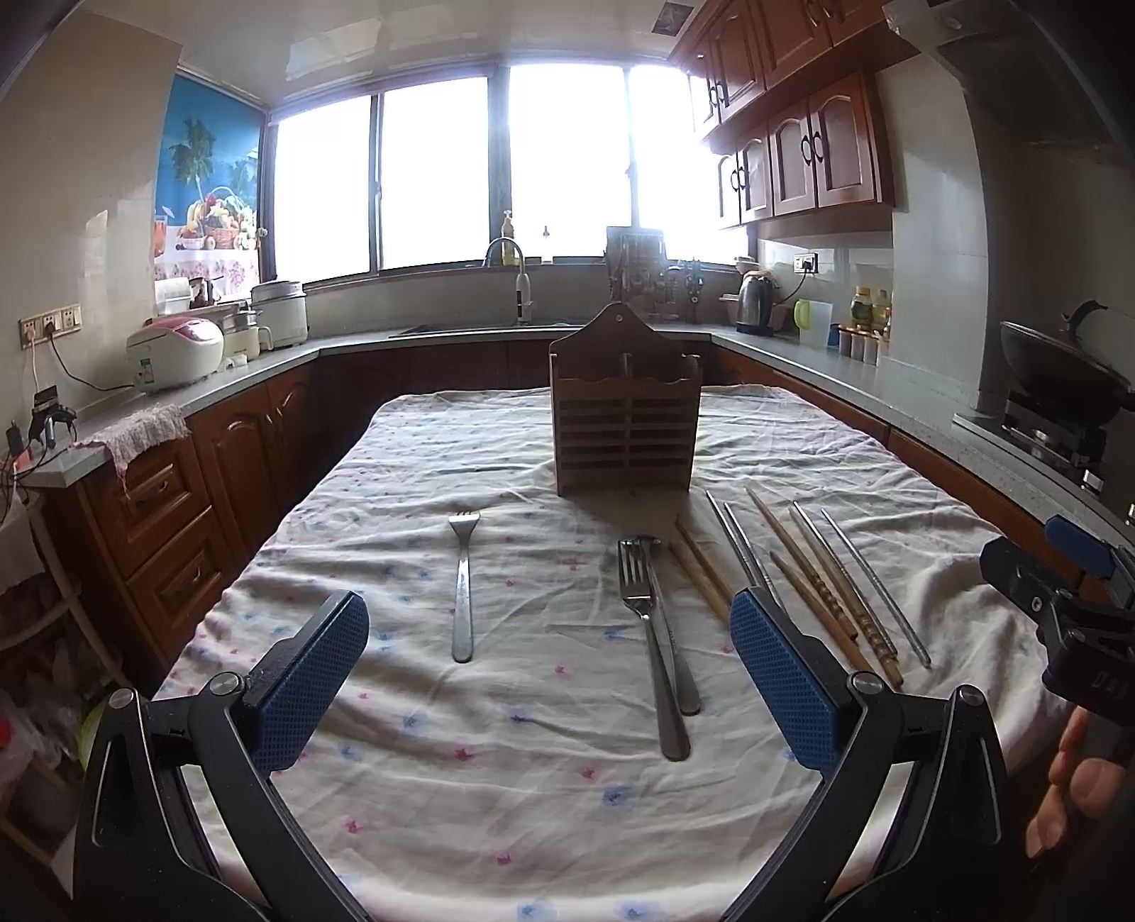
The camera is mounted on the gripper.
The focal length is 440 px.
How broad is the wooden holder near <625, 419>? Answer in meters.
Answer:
Maybe 0.147 m.
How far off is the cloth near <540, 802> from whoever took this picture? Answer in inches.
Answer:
Around 6.1 in.
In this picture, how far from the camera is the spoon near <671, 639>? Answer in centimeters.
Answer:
About 25.2 cm from the camera.
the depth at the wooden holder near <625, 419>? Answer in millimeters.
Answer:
It's 415 mm away.
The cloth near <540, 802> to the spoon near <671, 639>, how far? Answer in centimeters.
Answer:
13.4 cm
